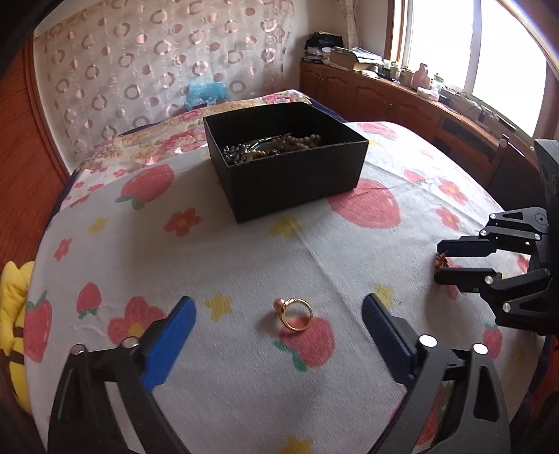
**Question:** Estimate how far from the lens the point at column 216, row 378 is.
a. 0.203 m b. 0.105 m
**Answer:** b

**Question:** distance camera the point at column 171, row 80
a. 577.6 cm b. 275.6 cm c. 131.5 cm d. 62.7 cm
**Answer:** c

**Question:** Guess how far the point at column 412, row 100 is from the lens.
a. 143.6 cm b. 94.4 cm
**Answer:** b

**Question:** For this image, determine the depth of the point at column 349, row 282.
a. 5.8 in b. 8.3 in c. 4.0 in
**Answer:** a

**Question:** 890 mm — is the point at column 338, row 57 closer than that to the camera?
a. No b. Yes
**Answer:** a

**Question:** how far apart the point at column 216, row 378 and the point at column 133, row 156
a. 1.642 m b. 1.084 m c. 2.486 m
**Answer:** b

